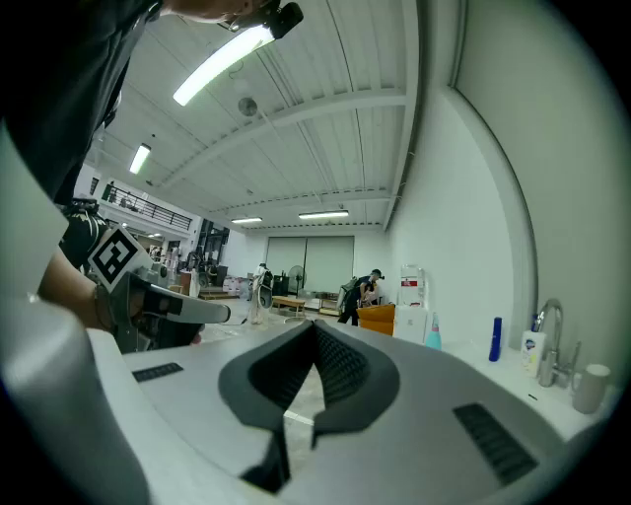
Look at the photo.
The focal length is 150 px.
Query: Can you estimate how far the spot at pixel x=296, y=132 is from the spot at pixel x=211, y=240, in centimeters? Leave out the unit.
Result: 609.9
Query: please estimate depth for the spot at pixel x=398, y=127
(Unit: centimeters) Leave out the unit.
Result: 134.9
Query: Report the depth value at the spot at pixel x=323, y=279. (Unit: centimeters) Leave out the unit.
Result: 479.2
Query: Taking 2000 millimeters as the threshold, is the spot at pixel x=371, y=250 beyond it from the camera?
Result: yep
